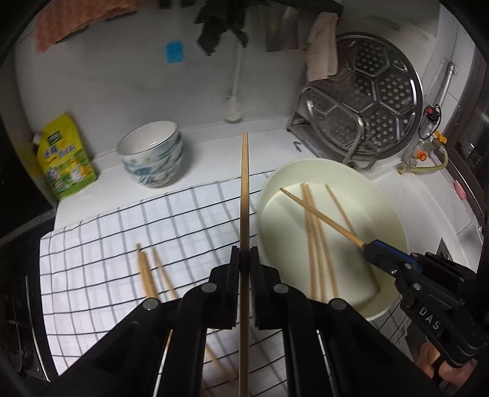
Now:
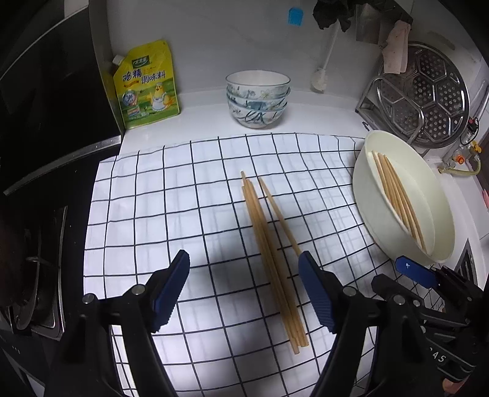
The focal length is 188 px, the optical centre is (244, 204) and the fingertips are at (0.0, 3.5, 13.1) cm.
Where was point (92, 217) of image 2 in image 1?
[43, 289]
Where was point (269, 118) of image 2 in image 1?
[161, 178]
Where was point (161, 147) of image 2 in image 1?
[79, 223]
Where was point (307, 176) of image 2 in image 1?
[202, 236]
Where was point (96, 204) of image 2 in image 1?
[43, 277]
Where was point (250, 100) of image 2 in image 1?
[136, 168]
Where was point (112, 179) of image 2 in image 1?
[50, 255]
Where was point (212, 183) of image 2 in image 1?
[115, 257]
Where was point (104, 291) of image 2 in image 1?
[59, 346]
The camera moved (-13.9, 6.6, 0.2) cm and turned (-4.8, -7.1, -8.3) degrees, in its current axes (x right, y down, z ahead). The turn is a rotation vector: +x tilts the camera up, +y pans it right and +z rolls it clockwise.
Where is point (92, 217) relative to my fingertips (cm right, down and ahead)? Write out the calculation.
Match in image 1: (43, 289)
Lens distortion: too large to triangulate
Estimated depth ≈ 21.1 cm
Right of the camera ≈ -22.5 cm
Down from the camera ≈ 1.9 cm
Offset = (right, down, depth) - fingertips = (-22.5, 1.9, 21.1) - (0.0, 3.5, 13.1) = (-22.5, -1.6, 8.0) cm
If I closed now, would that point be between the fingertips? no
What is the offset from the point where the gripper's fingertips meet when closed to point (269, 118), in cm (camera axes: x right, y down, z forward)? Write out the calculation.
Match in image 1: (161, 178)
Lens distortion: too large to triangulate
Estimated depth ≈ 30.7 cm
Right of the camera ≈ 4.5 cm
Down from the camera ≈ -15.5 cm
Offset = (right, down, depth) - fingertips = (4.5, -15.5, 30.7) - (0.0, 3.5, 13.1) = (4.5, -19.0, 17.6) cm
If I closed now, would that point be between the fingertips? no
